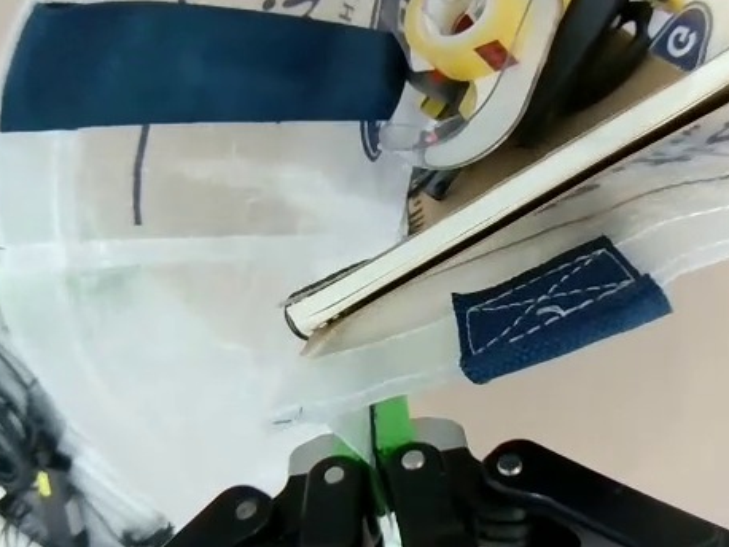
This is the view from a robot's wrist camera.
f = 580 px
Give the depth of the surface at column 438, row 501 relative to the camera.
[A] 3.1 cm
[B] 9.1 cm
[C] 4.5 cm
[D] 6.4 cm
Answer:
[B]
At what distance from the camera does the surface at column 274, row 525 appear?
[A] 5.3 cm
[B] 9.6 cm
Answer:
[B]
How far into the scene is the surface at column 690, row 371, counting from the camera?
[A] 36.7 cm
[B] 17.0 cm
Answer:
[A]
